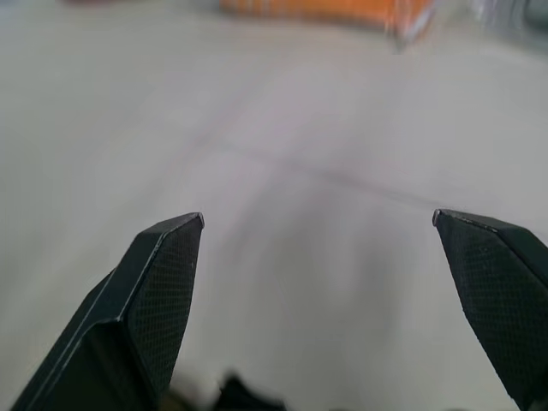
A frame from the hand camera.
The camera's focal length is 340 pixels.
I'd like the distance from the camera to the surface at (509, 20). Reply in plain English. The estimated depth of the surface at (509, 20) from the camera is 11.4 in.
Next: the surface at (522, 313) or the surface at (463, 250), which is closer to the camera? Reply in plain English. Of the surface at (522, 313) and the surface at (463, 250), the lower depth value goes to the surface at (522, 313).
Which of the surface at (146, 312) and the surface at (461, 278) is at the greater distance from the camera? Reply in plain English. Checking the surface at (146, 312) against the surface at (461, 278), the farther from the camera turns out to be the surface at (461, 278).
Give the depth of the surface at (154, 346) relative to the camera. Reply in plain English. The image puts the surface at (154, 346) at a depth of 2.6 in.
